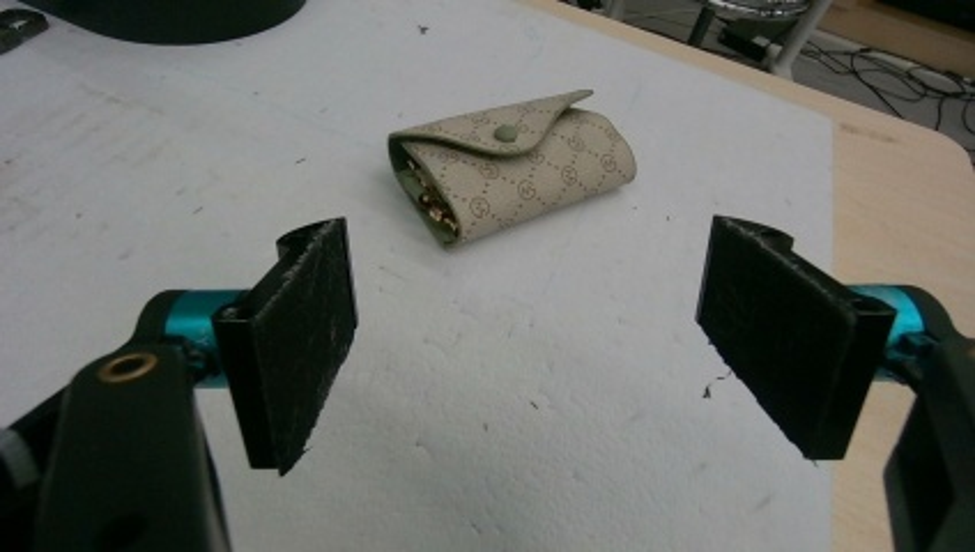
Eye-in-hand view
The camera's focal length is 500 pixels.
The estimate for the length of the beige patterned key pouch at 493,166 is 104 mm.
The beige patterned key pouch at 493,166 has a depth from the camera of 212 mm.
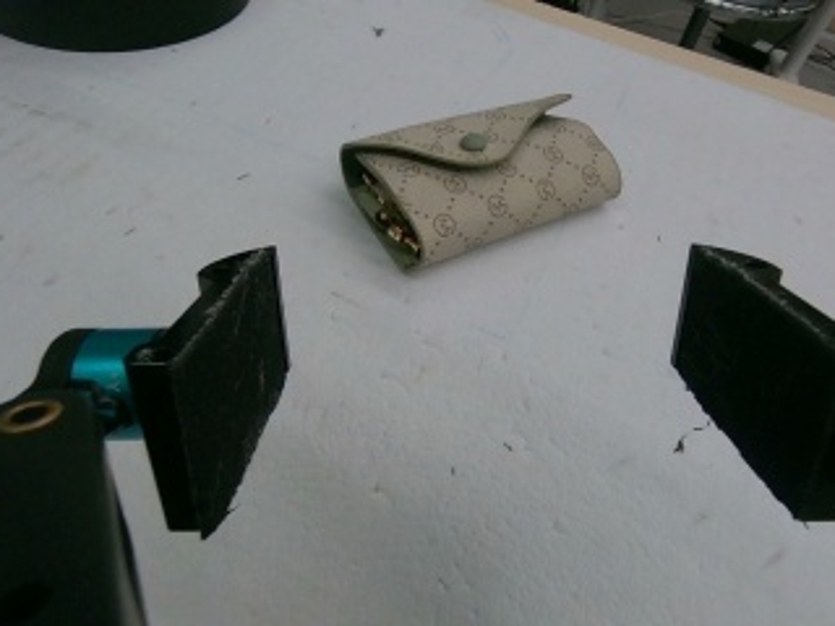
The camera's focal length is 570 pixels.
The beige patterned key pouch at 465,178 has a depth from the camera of 214 mm.
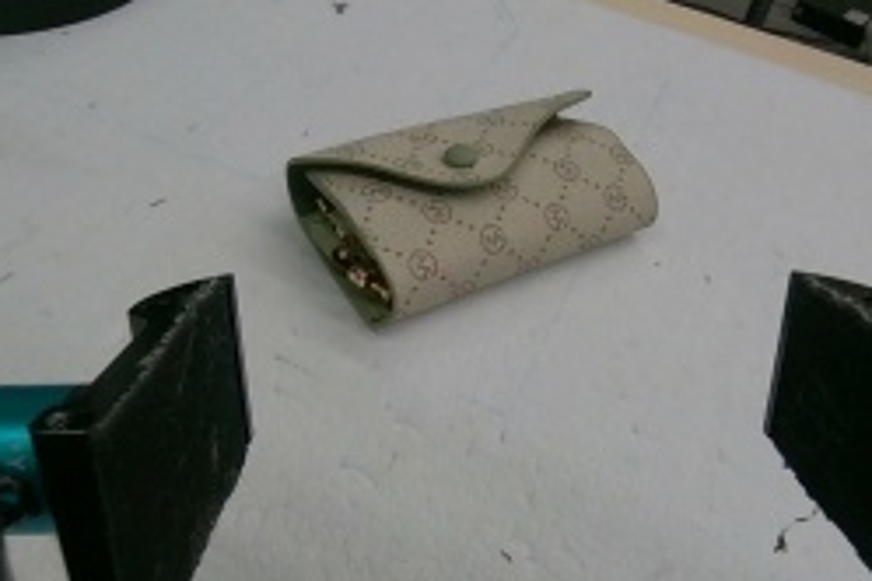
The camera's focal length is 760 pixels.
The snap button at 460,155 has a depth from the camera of 222 mm.
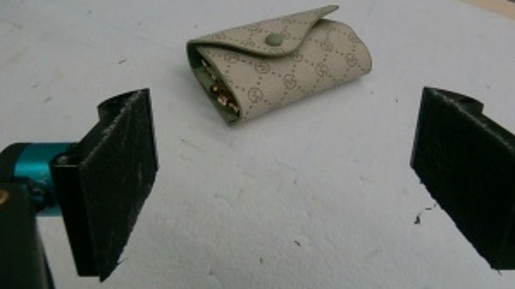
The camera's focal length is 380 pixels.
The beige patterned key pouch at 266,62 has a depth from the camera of 214 mm.
